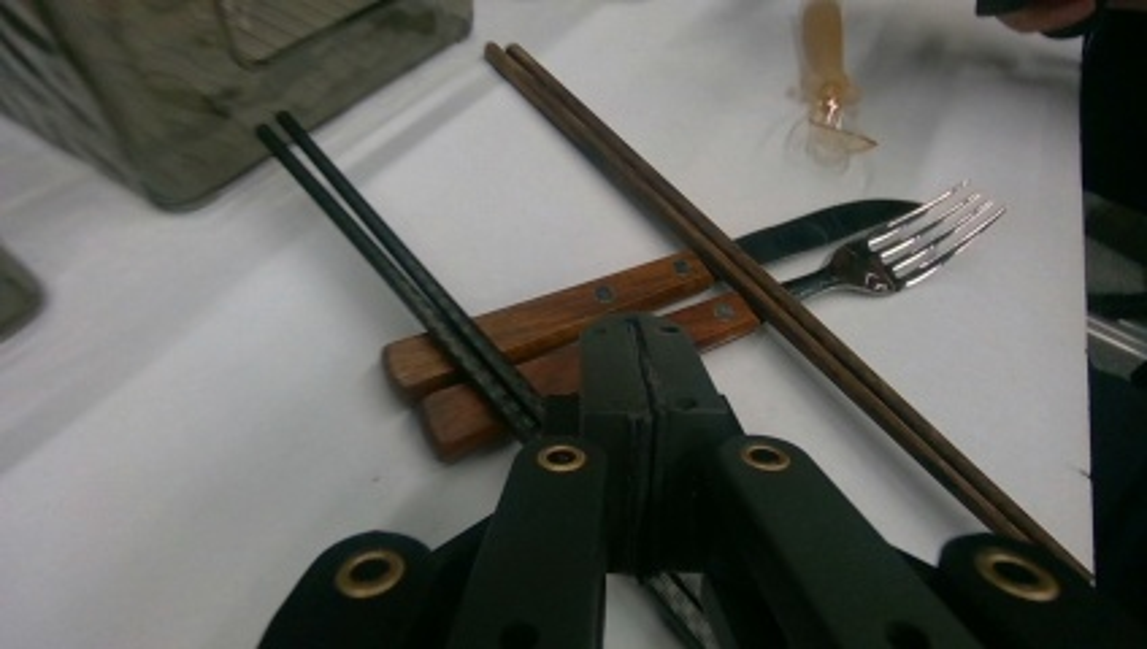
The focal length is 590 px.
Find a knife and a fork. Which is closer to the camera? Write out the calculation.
Knife: at (536, 325), depth ~ 15.5 cm
Fork: at (891, 260), depth ~ 20.0 cm
Compare the depths: 15.5 < 20.0
Closer to the camera: knife
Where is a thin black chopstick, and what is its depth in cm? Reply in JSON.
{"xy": [504, 385], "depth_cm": 14.1}
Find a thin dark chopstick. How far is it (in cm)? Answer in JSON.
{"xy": [969, 485], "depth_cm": 14.3}
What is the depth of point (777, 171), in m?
0.228
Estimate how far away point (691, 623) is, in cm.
11.1
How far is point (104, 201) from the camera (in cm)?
17.2
